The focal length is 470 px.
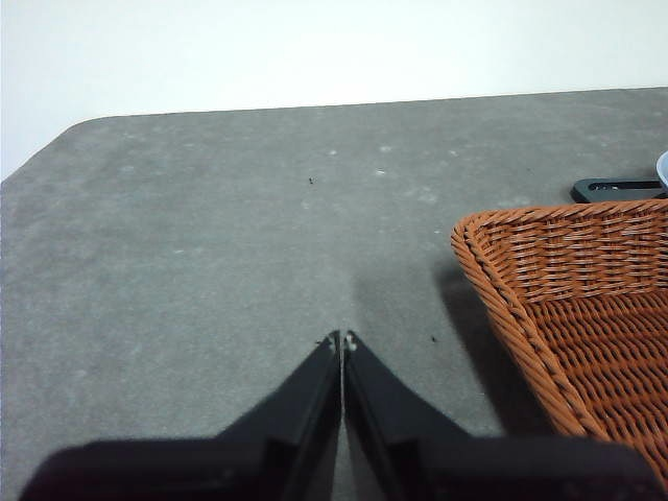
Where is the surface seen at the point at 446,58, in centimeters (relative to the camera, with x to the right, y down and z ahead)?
(15.4, -28.4, 70.3)

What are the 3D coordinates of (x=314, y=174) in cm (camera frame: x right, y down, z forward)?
(-3.0, -8.3, 51.3)

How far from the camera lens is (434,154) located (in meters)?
0.553

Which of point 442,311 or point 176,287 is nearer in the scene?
point 442,311

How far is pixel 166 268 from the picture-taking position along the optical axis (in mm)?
372

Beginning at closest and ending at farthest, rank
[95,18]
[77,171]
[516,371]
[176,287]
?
[516,371], [176,287], [77,171], [95,18]

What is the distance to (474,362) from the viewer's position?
283 millimetres

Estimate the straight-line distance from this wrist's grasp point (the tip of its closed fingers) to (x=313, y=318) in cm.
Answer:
18.9

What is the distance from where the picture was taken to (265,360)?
0.288m

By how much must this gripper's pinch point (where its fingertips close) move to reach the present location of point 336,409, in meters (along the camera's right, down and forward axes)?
(-0.001, 0.012, -0.016)

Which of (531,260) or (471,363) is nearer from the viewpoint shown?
(471,363)

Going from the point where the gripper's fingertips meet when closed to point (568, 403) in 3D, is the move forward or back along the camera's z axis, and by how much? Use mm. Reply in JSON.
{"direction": "forward", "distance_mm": 47}

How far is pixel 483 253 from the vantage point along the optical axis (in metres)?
0.267

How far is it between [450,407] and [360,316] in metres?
0.088

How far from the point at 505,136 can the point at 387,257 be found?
312 millimetres

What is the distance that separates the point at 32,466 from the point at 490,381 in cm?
24.2

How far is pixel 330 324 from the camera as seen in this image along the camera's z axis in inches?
12.37

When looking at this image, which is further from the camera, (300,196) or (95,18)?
(95,18)

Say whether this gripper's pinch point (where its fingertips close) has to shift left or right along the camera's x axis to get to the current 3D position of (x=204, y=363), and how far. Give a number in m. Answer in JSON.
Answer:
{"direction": "left", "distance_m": 0.083}

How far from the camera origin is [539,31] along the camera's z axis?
693 mm

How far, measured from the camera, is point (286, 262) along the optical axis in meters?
0.376

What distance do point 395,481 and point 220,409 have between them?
21.0 centimetres

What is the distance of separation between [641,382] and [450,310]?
114mm

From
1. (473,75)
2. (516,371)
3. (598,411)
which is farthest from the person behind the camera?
(473,75)

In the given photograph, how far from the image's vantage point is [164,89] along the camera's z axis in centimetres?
68.6

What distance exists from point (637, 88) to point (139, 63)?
2.469ft

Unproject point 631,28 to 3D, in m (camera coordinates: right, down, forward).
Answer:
(0.429, -0.329, 0.701)
